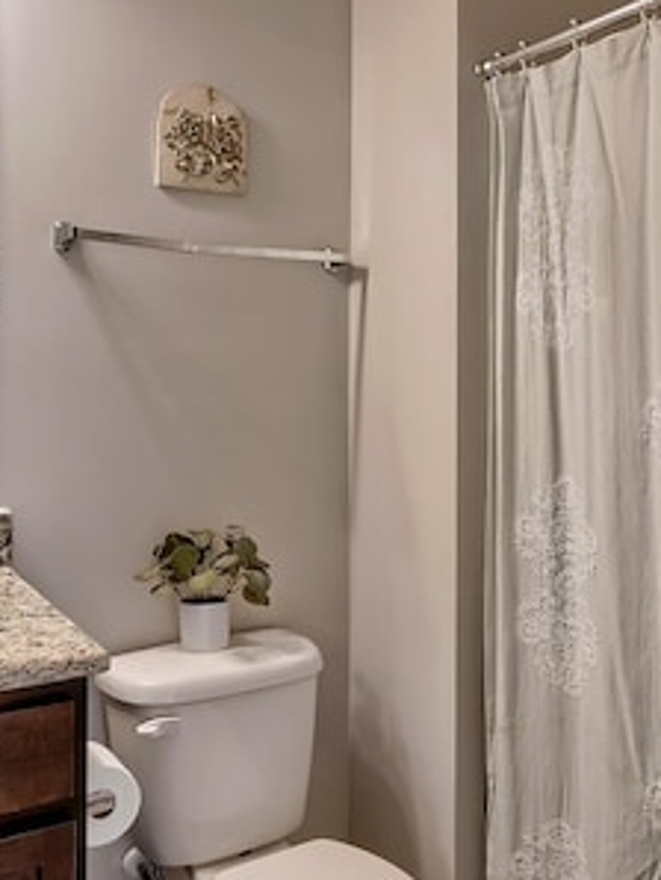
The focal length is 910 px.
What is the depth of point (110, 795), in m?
1.36
